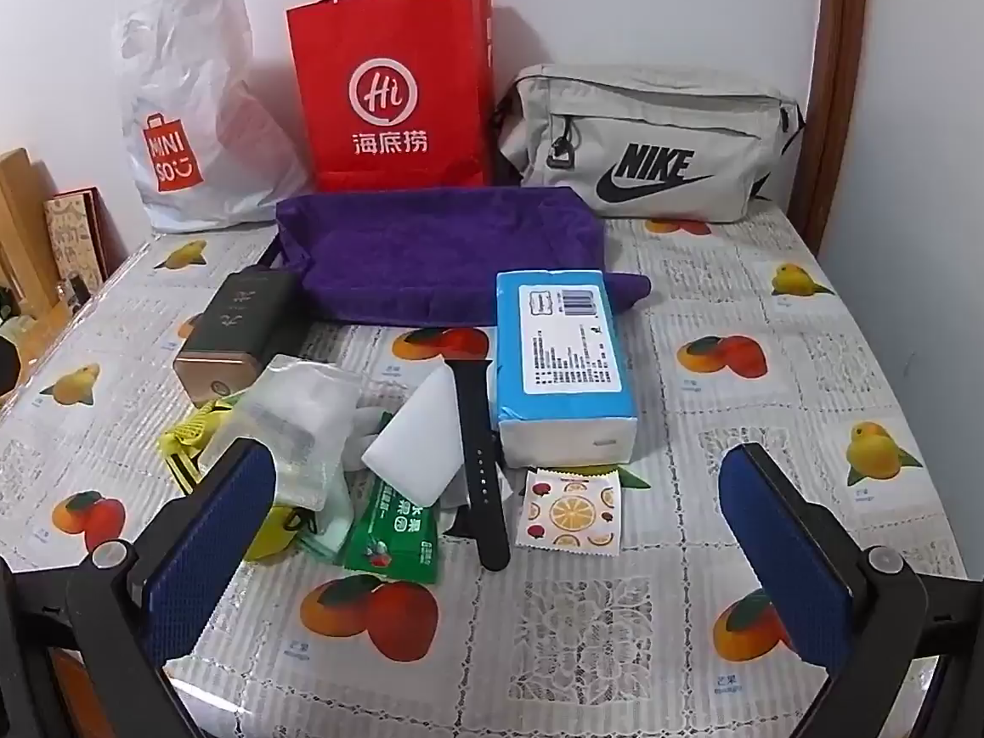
How far is the green packet at 394,542 to the purple towel at 381,258?
Answer:
Approx. 0.339 m.
When you look at this photo, can you tell me which of the two, the blue tissue pack or the purple towel at 381,258, is positioned farther away from the camera that took it?
Answer:
The purple towel.
The fruit-print plastic cloth at 640,676 vs the green packet, which is nearer the lens?
Answer:
The fruit-print plastic cloth.
